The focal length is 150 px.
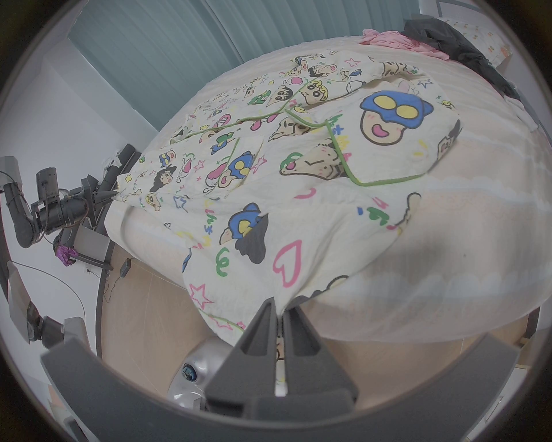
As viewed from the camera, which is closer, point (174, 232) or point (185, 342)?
point (174, 232)

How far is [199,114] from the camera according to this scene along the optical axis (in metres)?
0.35

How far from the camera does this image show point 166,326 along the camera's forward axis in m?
0.60

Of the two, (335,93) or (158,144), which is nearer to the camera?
(335,93)

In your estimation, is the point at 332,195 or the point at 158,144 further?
the point at 158,144

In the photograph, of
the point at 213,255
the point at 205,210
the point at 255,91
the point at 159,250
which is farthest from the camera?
the point at 255,91

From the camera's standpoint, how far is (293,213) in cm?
9.4

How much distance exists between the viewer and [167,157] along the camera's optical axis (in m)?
0.25

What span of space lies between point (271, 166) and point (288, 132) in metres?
0.05

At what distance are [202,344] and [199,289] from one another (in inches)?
13.21

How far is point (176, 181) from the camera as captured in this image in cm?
20.5

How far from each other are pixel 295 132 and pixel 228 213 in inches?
4.02

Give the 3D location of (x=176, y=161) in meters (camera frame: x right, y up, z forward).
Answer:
(-0.185, 0.113, 0.236)

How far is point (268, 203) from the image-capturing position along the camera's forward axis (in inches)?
4.33

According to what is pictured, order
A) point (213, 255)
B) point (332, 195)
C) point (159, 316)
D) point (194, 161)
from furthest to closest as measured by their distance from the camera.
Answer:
point (159, 316) > point (194, 161) > point (213, 255) > point (332, 195)

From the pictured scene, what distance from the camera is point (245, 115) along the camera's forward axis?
0.21 m

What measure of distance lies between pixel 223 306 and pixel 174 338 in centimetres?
86.3

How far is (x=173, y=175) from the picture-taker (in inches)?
8.58

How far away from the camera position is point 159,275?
78.5 cm

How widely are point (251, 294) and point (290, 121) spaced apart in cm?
16.6

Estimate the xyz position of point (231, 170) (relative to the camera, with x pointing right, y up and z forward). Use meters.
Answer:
(-0.049, 0.056, 0.158)

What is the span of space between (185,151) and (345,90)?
27.3 centimetres

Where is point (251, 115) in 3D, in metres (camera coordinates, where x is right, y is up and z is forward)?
(-0.038, 0.165, 0.202)
